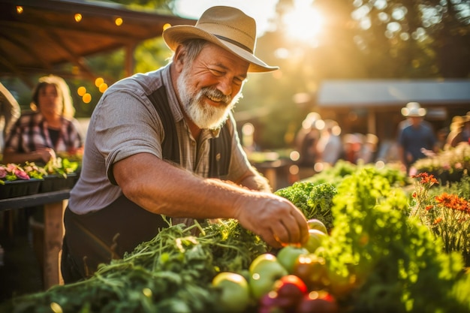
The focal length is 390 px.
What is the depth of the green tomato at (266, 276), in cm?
125.8
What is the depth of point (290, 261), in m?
1.38
